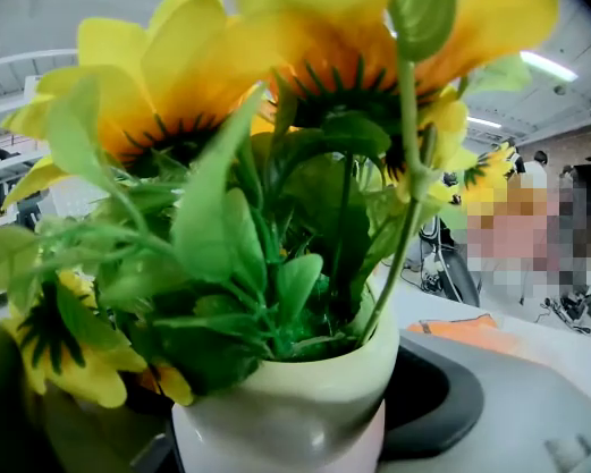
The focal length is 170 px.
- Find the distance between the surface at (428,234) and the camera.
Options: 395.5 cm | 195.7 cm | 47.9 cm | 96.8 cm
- 96.8 cm
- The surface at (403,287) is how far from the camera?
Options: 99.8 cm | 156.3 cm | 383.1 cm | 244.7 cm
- 99.8 cm
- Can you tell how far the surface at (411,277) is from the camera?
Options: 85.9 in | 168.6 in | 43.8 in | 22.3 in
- 43.8 in
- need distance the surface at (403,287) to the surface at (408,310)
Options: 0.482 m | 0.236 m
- 0.236 m
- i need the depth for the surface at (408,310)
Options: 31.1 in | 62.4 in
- 31.1 in
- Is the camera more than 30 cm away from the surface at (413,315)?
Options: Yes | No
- Yes
